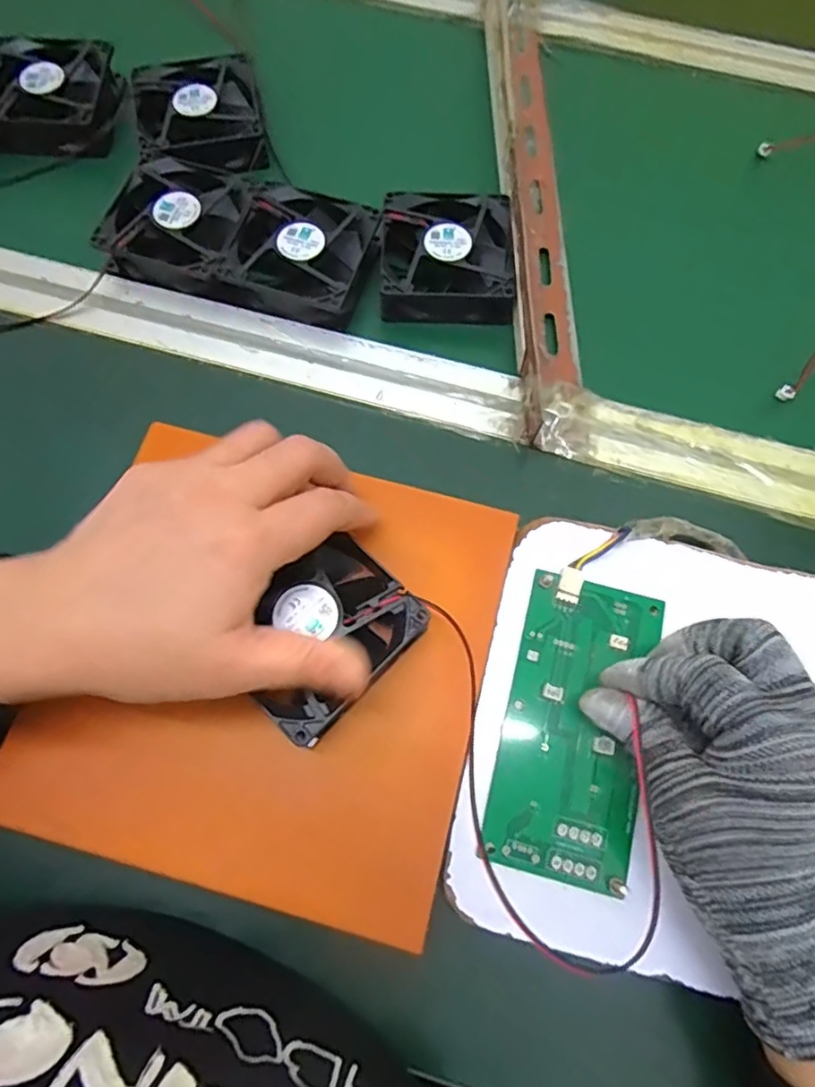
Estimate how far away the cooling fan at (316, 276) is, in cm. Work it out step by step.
Endpoints: (233, 238), (364, 274)
Actual size ≈ 8.4 cm
Size in the image = √((364 - 233)² + (274 - 238)²) = 136 px
Focal length ≈ 610 px
Distance = focal length · actual size / size in the image = 610 · 8.4 / 136 = 37.7 cm
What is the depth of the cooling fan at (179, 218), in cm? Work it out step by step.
Endpoints: (112, 202), (230, 245)
Actual size ≈ 7.9 cm
Size in the image = √((230 - 112)² + (245 - 202)²) = 126 px
Distance = focal length · actual size / size in the image = 610 · 7.9 / 126 = 38.2 cm
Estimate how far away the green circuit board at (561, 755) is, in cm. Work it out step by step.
Endpoints: (611, 588), (547, 879)
Actual size ≈ 13.9 cm
Size in the image = √((611 - 547)² + (879 - 588)²) = 298 px
Distance = focal length · actual size / size in the image = 610 · 13.9 / 298 = 28.5 cm
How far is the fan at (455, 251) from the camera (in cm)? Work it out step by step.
Endpoints: (380, 260), (514, 260)
Actual size ≈ 8.4 cm
Size in the image = 514 - 380 = 134 px
Distance = focal length · actual size / size in the image = 610 · 8.4 / 134 = 38.2 cm
